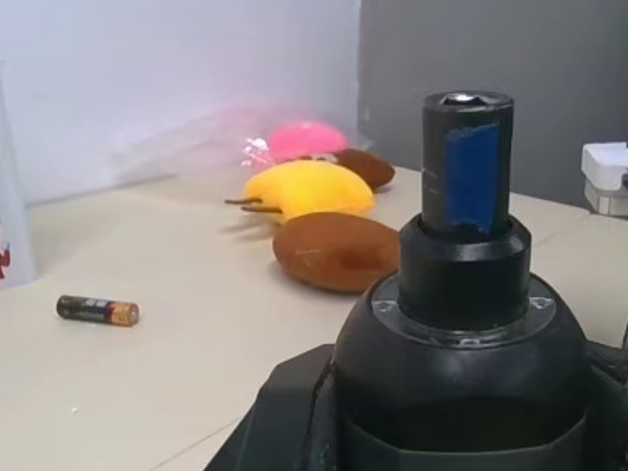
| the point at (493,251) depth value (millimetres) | 75 |
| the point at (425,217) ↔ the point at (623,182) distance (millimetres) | 237 |
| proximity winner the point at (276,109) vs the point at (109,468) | point at (109,468) |
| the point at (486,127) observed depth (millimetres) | 72 |
